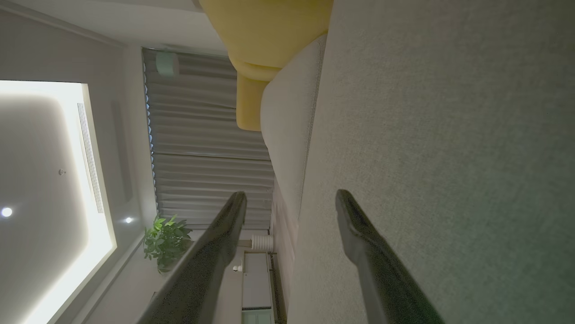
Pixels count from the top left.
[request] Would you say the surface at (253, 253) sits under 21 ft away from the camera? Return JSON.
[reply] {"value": true}
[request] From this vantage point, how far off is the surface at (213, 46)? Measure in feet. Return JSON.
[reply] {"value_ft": 8.5}
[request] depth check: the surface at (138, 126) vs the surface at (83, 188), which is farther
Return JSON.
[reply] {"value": "surface at (138, 126)"}
